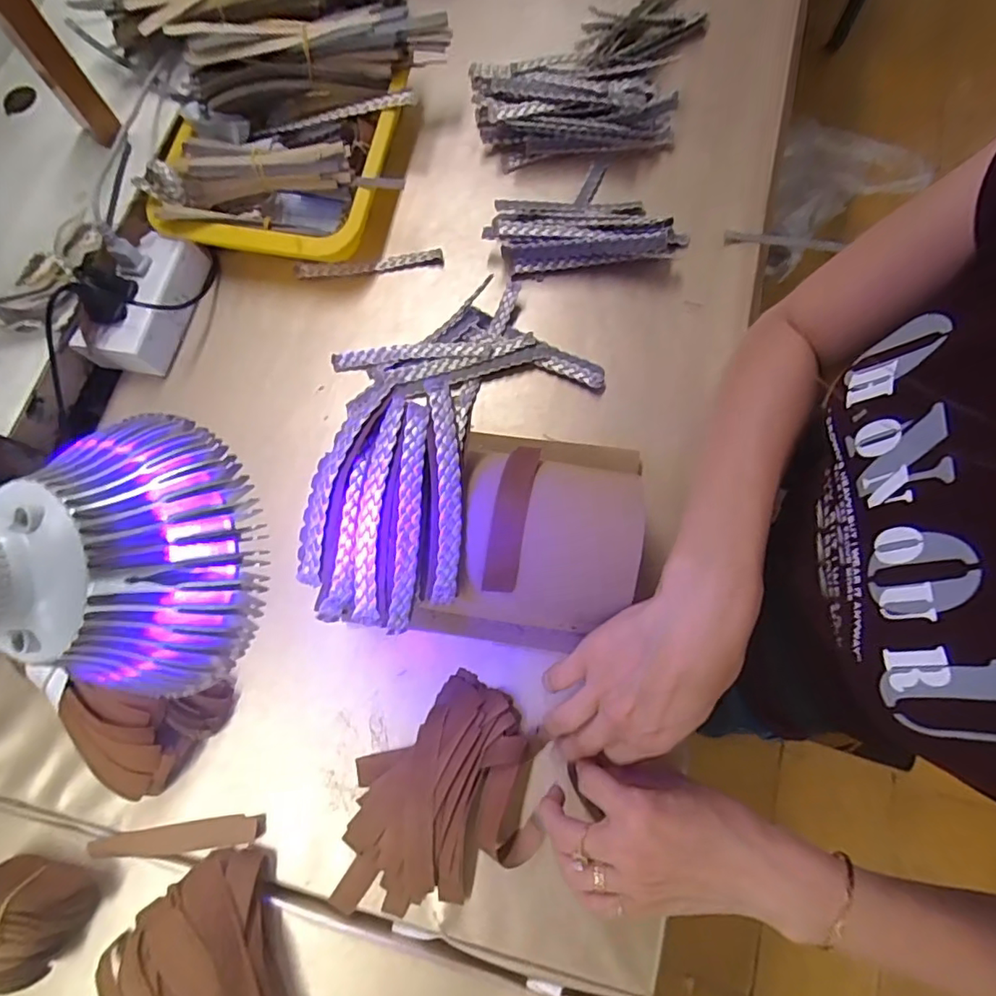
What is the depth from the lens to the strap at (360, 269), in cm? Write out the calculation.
Opposite edges: (295, 274), (443, 257)
True span parallel to the image plane ~ 13.5 cm
Apparent span = sqrt((443 - 295)**2 + (274 - 257)**2) = 149 px
Focal length ~ 560 px
Depth = focal length * true span / apparent span = 560 * 13.5 / 149 = 50.7 cm
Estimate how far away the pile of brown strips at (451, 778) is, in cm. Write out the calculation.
Opposite edges: (474, 674), (399, 918)
True span parallel to the image plane ~ 17.4 cm
Apparent span = sqrt((474 - 399)**2 + (918 - 674)**2) = 255 px
Depth = focal length * true span / apparent span = 560 * 17.4 / 255 = 38.2 cm
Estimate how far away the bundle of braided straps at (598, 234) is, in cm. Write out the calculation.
Opposite edges: (482, 238), (688, 243)
True span parallel to the image plane ~ 18.1 cm
Apparent span = sqrt((688 - 482)**2 + (243 - 238)**2) = 206 px
Depth = focal length * true span / apparent span = 560 * 18.1 / 206 = 49.2 cm
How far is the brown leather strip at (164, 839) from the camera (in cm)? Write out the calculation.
Opposite edges: (89, 853), (265, 826)
True span parallel to the image plane ~ 12.6 cm
Apparent span = sqrt((265 - 89)**2 + (853 - 826)**2) = 178 px
Depth = focal length * true span / apparent span = 560 * 12.6 / 178 = 39.6 cm
